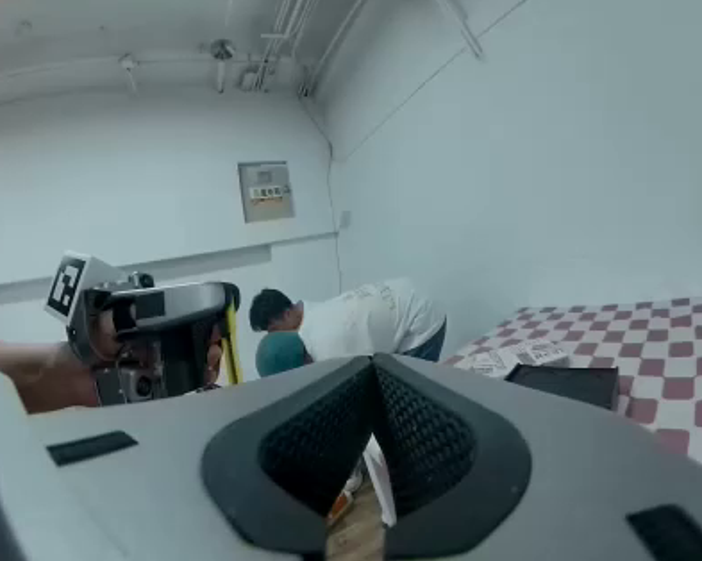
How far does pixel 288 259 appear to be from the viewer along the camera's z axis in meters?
2.401

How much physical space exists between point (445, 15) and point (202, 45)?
6.465 ft

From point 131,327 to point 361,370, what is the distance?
19.8 cm

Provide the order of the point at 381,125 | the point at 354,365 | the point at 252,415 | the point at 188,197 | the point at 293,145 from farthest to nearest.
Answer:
the point at 293,145, the point at 188,197, the point at 381,125, the point at 354,365, the point at 252,415

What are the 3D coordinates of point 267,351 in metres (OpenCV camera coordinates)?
(-0.321, 0.276, 1.041)

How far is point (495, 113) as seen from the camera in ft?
3.315

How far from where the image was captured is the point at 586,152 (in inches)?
29.13

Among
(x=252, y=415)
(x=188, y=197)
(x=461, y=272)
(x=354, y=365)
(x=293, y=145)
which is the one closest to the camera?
(x=252, y=415)

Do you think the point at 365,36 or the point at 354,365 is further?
the point at 365,36

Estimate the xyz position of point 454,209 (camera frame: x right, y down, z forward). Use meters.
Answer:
(0.585, -0.385, 1.412)

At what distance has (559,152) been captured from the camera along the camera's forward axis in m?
0.833

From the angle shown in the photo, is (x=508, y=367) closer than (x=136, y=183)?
Yes

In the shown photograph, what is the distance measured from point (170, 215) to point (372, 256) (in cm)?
171.4

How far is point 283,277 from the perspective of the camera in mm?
2390

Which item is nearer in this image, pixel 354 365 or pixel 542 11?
pixel 354 365

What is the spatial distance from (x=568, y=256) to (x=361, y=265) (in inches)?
67.82

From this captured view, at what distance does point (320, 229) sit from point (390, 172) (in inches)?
36.85

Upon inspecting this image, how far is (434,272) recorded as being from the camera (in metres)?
1.682

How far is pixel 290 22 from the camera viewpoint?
146.5 centimetres

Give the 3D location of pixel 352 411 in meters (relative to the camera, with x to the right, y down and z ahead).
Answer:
(0.000, 0.051, 0.103)

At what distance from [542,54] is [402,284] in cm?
118.6

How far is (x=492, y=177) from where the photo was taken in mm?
1147

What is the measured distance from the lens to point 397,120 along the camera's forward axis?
1.586 m
